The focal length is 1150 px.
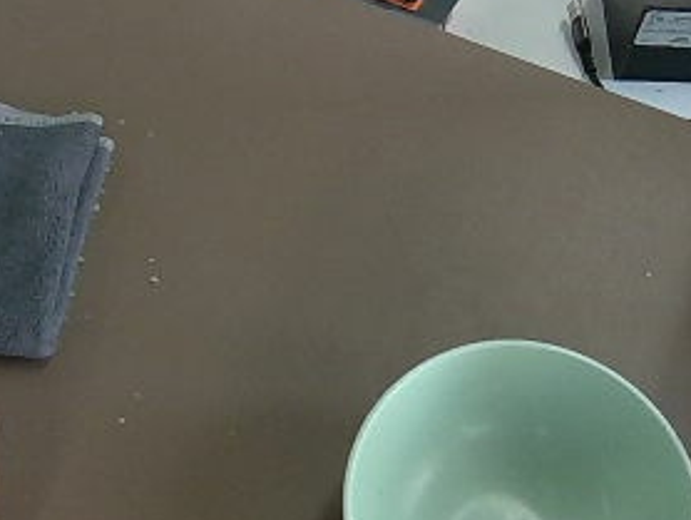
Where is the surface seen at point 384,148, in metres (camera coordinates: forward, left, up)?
(0.561, -0.019, 0.054)

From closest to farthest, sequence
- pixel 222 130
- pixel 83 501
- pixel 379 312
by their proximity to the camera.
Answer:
1. pixel 83 501
2. pixel 379 312
3. pixel 222 130

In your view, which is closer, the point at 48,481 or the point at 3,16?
the point at 48,481

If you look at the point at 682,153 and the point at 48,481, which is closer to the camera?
the point at 48,481

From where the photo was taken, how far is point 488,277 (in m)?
0.53

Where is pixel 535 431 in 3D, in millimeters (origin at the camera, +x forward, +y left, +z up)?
(462, -77, -70)

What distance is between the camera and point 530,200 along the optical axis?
551mm

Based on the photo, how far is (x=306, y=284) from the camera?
522mm

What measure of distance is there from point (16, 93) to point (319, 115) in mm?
146

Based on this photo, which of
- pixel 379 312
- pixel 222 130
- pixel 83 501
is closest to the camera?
pixel 83 501

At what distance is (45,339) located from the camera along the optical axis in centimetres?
49.1

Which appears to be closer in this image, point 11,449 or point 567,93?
point 11,449

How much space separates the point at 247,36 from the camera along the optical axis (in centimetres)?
58.8

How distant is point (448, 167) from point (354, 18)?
100 millimetres

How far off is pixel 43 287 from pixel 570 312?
0.767ft

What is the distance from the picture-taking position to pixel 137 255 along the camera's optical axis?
0.53m

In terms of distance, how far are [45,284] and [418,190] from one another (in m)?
0.18

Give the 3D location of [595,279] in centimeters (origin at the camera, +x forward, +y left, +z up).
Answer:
(53.2, -11.6, -0.9)

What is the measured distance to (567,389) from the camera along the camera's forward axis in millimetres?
452

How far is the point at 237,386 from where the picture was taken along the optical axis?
49.6cm

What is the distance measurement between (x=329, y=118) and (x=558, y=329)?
153 millimetres

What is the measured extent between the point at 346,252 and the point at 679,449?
178 millimetres

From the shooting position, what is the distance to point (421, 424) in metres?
0.45
